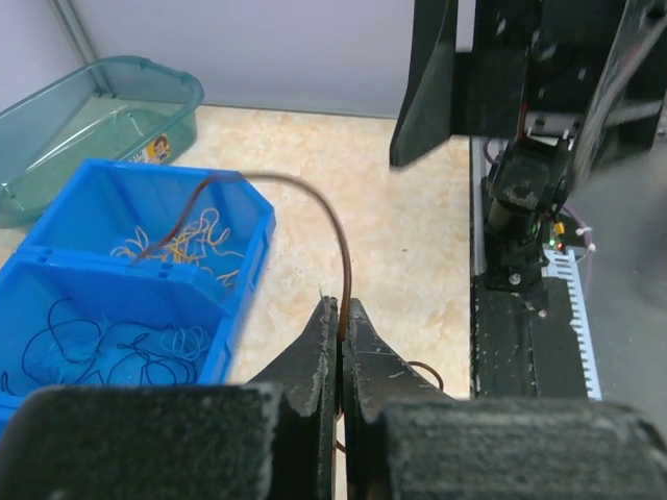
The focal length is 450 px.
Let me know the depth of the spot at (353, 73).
About 79.7 cm from the camera.
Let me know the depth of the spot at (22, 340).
About 48.2 cm from the camera.
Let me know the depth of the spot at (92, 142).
About 77.2 cm from the camera.
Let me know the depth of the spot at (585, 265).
About 57.0 cm from the camera.
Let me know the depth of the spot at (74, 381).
About 49.8 cm from the camera.
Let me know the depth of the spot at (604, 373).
About 48.1 cm from the camera.
